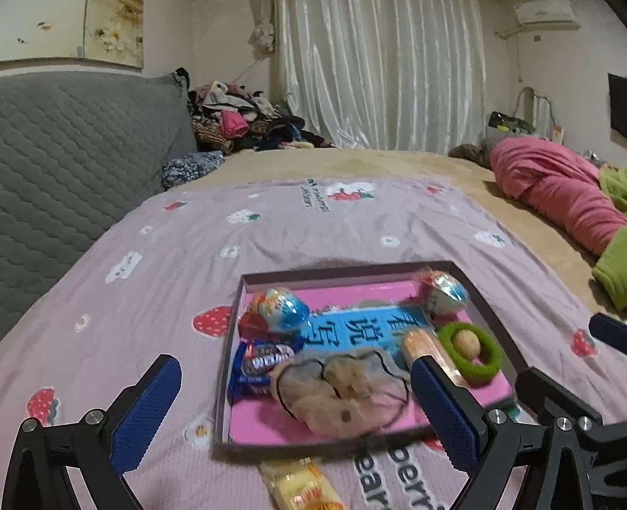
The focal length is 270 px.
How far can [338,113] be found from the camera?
2.182 meters

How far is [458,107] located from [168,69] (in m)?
2.680

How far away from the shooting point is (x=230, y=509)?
0.132 meters

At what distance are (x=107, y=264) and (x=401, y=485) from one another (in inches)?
22.33

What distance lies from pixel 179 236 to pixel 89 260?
210mm

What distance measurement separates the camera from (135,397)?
2.63 inches

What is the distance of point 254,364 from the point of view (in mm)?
236

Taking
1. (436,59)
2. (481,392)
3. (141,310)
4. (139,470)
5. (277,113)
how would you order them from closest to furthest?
(139,470) < (481,392) < (141,310) < (277,113) < (436,59)

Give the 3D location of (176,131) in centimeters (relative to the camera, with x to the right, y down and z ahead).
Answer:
(-67.7, -64.2, 117.1)

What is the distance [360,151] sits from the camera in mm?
1354

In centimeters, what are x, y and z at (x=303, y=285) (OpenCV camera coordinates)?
(-1.3, 4.1, 36.8)

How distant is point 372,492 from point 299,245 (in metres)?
0.373

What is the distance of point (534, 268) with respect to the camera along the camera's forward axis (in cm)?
39.5

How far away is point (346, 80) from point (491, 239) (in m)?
2.163

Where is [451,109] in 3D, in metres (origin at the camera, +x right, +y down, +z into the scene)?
(1.433, -1.520, 2.308)

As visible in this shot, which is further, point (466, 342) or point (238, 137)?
point (238, 137)

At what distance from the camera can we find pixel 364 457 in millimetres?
181

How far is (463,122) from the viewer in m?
2.382

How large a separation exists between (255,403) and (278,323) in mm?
86

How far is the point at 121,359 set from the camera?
247 millimetres

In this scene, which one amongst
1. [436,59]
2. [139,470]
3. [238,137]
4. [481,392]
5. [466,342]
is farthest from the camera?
[436,59]

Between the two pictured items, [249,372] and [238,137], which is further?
[238,137]

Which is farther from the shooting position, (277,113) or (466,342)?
(277,113)
